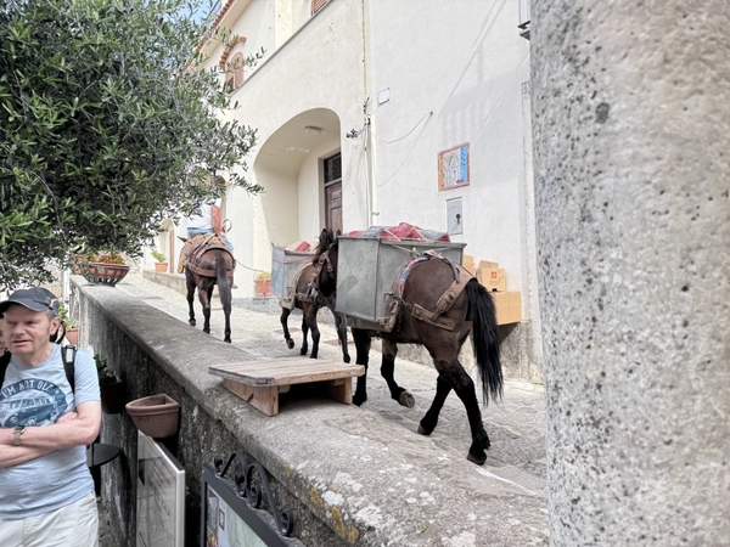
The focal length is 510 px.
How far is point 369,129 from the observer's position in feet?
29.9

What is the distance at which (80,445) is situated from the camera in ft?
7.49

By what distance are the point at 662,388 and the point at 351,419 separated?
1.35 metres

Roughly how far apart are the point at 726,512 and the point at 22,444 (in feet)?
8.01

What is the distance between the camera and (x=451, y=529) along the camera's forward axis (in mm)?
1075

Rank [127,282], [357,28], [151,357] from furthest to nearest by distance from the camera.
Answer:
[127,282]
[357,28]
[151,357]

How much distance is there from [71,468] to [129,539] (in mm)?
1501

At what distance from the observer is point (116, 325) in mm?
4996

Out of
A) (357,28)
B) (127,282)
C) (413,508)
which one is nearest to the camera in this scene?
(413,508)

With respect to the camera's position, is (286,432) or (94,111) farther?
(94,111)

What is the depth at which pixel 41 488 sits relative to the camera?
222 cm

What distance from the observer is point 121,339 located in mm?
4828

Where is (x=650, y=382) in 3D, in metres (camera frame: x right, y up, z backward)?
(0.33, -0.13, -0.59)

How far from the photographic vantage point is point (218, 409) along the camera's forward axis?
84.0 inches

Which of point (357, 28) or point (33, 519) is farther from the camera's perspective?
point (357, 28)

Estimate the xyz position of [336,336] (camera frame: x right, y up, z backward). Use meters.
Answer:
(-0.49, -1.07, -8.78)

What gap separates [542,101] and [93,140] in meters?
2.68

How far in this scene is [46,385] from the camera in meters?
2.27

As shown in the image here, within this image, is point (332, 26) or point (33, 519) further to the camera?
point (332, 26)

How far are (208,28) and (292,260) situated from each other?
378 centimetres

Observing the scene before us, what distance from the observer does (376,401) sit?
4.96m

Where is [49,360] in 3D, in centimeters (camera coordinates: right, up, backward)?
(-144, -40, -233)

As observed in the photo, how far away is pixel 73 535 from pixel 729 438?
2.61 meters
